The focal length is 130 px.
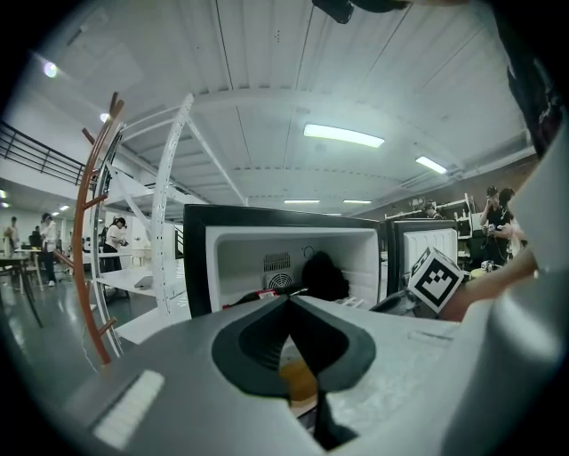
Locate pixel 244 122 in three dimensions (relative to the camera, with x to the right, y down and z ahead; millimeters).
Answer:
(-601, -1559, 1619)

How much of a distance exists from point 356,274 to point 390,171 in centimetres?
405.8

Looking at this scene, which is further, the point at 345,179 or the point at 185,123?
the point at 345,179

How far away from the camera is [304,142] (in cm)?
213.0

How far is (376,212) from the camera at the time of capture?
15.111 feet

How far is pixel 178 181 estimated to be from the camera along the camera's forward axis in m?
1.195

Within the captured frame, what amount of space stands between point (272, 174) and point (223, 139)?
1524 mm

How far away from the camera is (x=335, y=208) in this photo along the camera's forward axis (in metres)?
4.920

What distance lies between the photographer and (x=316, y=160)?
2.752 metres

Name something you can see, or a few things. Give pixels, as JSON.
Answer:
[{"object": "container", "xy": [298, 378]}]

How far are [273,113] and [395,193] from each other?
4775mm

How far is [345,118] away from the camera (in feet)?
4.960

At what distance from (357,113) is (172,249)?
4.981m

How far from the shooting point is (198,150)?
77.8 centimetres

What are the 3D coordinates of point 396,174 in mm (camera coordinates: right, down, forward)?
(3171, -1545, 2990)

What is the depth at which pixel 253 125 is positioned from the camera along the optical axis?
1.699m

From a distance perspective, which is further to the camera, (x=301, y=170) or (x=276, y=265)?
(x=301, y=170)

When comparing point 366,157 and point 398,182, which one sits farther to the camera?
point 398,182
